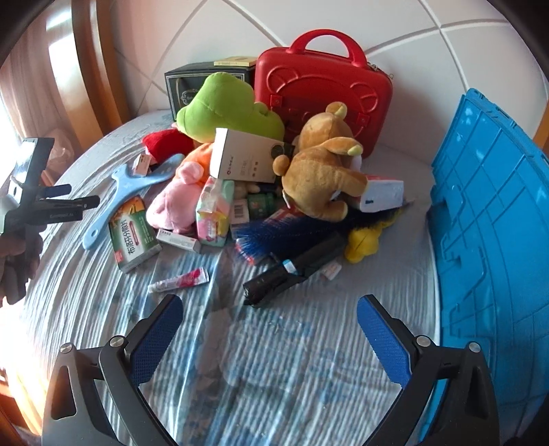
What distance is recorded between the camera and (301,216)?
0.992ft

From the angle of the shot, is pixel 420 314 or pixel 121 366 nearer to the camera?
pixel 121 366

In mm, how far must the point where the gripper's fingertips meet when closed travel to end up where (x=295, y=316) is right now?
168

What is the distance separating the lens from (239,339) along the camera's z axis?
0.836ft

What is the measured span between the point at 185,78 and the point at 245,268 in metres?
0.519

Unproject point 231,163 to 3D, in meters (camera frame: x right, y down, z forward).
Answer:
(-0.057, -0.105, 0.294)

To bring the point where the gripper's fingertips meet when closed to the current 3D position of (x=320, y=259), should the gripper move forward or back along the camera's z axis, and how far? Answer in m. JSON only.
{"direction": "forward", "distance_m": 0.145}

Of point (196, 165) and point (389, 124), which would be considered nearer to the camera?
point (196, 165)

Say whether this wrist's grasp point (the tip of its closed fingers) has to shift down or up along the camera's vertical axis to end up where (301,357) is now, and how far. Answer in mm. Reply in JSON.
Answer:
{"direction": "down", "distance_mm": 125}

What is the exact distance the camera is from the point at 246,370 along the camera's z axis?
0.232m

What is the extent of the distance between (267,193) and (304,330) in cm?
22.2

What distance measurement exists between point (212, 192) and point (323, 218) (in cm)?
15.8

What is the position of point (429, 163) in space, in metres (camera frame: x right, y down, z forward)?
(0.513, -0.230, 0.515)

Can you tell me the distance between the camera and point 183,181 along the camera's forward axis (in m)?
0.299

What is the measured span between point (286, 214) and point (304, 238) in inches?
2.29

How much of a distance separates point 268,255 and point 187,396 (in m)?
0.240

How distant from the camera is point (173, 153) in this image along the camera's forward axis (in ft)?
1.229

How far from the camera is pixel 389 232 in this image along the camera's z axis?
35.9 cm

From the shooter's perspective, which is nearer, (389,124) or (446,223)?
(446,223)

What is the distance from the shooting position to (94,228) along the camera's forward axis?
30.1 centimetres

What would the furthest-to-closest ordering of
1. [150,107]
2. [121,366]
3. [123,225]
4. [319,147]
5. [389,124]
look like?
[150,107] > [389,124] > [123,225] > [319,147] > [121,366]

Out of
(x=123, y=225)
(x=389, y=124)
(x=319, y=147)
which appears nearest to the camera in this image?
(x=319, y=147)

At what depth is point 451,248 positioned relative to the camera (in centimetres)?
23.3

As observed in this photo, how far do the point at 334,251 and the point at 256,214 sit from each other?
135 millimetres

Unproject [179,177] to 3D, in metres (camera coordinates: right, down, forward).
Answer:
(-0.145, -0.091, 0.309)

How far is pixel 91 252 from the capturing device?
30.4 cm

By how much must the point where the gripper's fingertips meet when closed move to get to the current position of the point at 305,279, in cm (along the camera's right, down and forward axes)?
(4.5, 2.3, 14.6)
